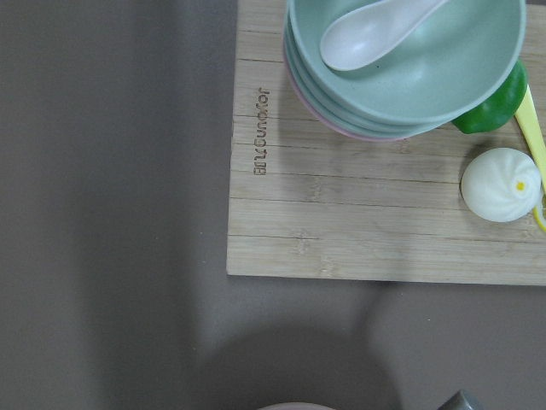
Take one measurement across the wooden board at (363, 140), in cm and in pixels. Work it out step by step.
Physical size ~ 24.9 cm
Endpoints: (233, 136), (526, 147)
Size in pixels = sqrt((526 - 233)**2 + (147 - 136)**2) = 293 px
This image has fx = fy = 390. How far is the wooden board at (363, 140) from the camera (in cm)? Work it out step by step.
Distance = focal length * physical size / size in pixels = 390 * 24.9 / 293 = 33.1 cm
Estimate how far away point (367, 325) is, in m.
0.35
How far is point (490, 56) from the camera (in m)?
0.23
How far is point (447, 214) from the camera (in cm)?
33.4
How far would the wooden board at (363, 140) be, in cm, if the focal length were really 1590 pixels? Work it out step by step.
Distance = focal length * physical size / size in pixels = 1590 * 24.9 / 293 = 135.1 cm
